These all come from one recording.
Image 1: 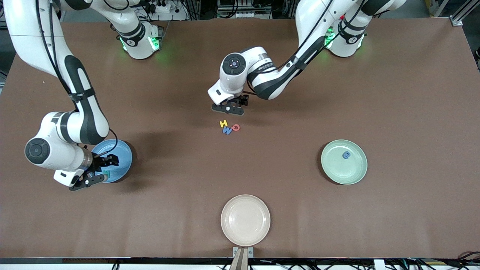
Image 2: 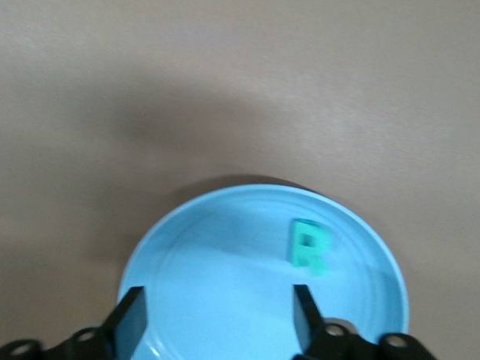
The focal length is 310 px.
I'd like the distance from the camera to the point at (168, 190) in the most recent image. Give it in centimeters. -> 21.6 cm
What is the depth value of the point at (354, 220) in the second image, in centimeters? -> 19.5 cm
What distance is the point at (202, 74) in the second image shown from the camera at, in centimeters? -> 20.1 cm
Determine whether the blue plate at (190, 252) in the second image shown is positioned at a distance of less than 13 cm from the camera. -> nope
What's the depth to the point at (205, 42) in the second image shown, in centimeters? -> 19.7 cm
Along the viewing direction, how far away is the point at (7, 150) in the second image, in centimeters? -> 21.4 cm
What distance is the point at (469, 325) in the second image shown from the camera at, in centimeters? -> 23.0 cm
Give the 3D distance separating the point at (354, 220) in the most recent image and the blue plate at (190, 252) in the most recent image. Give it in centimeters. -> 11.5 cm
